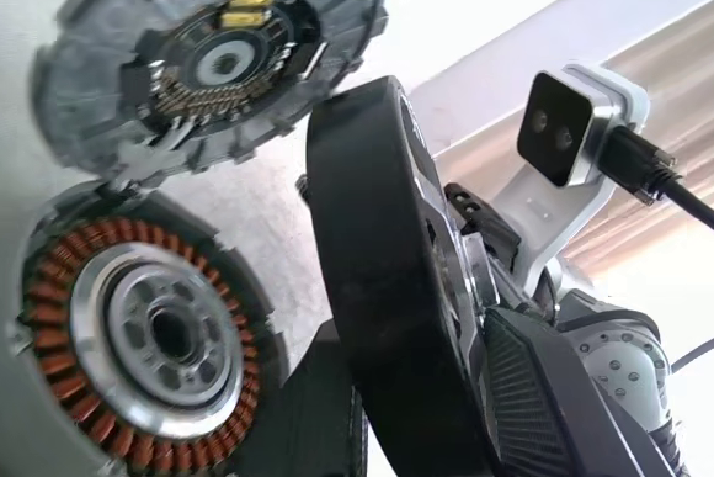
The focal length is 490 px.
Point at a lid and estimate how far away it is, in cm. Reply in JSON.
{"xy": [163, 80], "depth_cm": 10.3}
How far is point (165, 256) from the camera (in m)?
0.144
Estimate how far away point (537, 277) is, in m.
0.229
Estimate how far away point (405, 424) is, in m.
0.072
